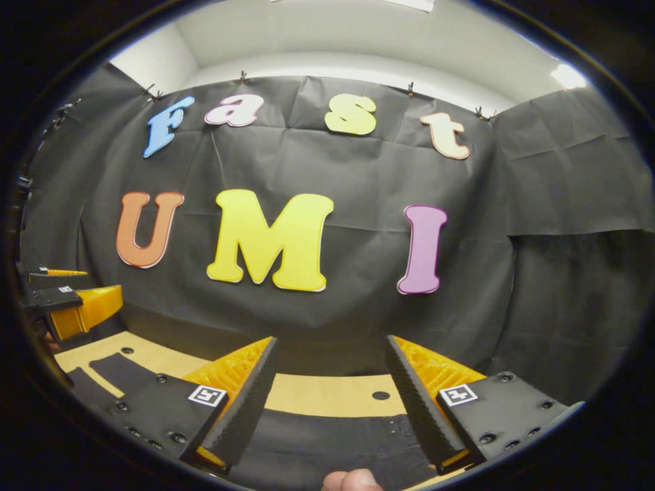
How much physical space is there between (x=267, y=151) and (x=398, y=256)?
1.971 ft

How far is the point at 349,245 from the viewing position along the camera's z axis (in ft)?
2.216

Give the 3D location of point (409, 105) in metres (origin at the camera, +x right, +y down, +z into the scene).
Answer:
(0.381, -0.762, 0.795)

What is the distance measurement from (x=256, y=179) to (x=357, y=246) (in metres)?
0.408

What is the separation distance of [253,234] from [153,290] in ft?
1.430

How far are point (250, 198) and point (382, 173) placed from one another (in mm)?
455

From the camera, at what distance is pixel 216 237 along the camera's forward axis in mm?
662

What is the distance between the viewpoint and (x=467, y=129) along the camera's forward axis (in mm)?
795

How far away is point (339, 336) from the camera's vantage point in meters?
0.650

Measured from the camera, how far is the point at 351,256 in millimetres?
674

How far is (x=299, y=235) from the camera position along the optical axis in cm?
65.2

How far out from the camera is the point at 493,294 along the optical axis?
68.9 centimetres

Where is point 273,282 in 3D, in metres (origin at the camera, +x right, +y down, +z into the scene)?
(-0.163, 0.126, 0.637)

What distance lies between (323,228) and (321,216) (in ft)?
0.135

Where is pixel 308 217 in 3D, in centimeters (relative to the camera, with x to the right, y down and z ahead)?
(-5.9, -9.7, 66.0)

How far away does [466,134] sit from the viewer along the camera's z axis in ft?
2.590

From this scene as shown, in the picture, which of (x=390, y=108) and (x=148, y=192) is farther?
(x=390, y=108)

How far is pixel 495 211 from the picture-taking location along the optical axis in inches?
29.62

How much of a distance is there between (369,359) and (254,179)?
0.794 m
